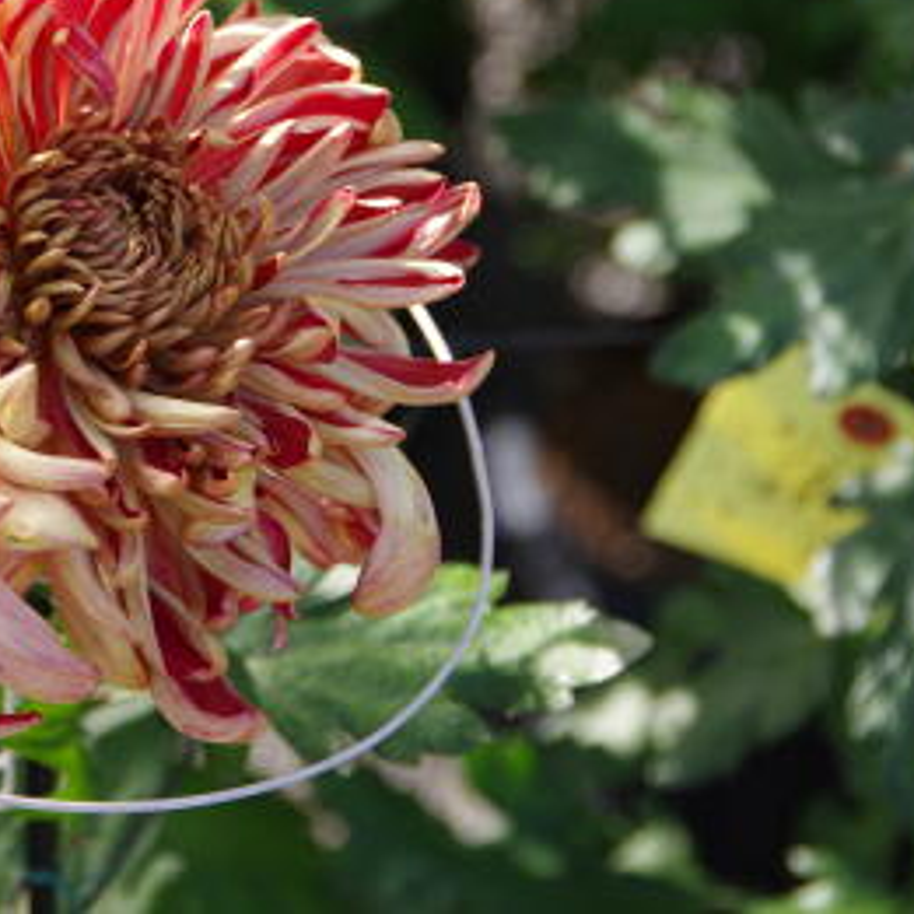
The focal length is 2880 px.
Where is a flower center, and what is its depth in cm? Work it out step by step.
Location: (124, 264)
Edge pixels: (12, 183), (250, 351)
Apparent span = sqrt((250 - 12)^2 + (351 - 183)^2) = 291 px
Physical span ≈ 4.6 cm
Depth = focal length * physical span / apparent span = 2880 * 4.6 / 291 = 45.5 cm
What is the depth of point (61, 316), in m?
0.451
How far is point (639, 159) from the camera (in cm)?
70.0
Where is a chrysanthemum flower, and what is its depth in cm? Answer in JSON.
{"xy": [57, 292], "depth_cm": 44.8}
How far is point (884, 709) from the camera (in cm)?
61.8
